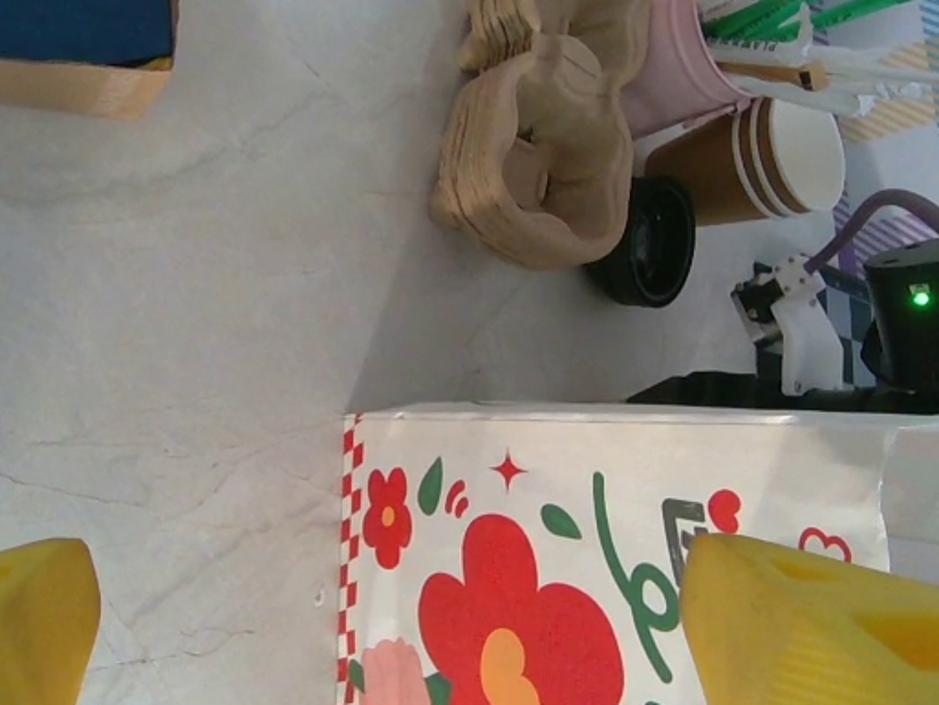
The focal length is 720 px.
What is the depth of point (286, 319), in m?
0.376
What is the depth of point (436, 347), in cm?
42.7
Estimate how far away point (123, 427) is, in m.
0.325
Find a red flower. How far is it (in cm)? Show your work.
Position in the image: (385, 520)
Opposite edges: (387, 477), (387, 568)
Size in pixels = 568 − 477 = 91 px
Physical size ≈ 4.2 cm
Distance from the camera = focal length × physical size / size in pixels = 720 × 4.2 / 91 = 33.2 cm
